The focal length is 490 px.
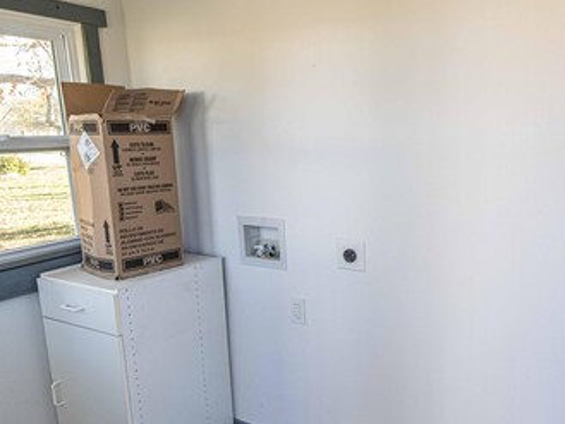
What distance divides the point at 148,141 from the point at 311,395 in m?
1.29

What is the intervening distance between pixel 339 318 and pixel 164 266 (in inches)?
30.7

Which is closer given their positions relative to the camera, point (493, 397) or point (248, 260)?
point (493, 397)

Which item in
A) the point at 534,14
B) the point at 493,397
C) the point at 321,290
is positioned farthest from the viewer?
the point at 321,290

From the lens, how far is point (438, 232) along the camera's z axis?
1.68m

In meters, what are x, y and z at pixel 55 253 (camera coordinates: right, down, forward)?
(-0.95, 0.19, 2.38)

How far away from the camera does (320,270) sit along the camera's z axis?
6.73ft

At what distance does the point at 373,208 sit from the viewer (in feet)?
6.03

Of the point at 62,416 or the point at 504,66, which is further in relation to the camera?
the point at 62,416

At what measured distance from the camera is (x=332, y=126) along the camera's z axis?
190 cm

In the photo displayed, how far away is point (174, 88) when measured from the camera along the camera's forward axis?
2.43m

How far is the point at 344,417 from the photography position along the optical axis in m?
2.10

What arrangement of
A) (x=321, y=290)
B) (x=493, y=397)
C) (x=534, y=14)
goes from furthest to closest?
(x=321, y=290) → (x=493, y=397) → (x=534, y=14)

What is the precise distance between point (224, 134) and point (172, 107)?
0.76ft

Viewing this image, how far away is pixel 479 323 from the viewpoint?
1625 millimetres

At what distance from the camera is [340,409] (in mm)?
2100

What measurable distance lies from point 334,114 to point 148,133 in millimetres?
776

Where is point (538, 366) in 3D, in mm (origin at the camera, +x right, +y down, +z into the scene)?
(871, 530, 1520)

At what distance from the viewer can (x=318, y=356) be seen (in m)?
2.13

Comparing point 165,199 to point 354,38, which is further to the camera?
point 165,199

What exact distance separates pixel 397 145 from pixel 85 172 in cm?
122

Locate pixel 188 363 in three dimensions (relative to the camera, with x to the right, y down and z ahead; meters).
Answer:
(-0.39, 0.66, 2.26)

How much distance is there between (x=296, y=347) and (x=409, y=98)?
120 centimetres
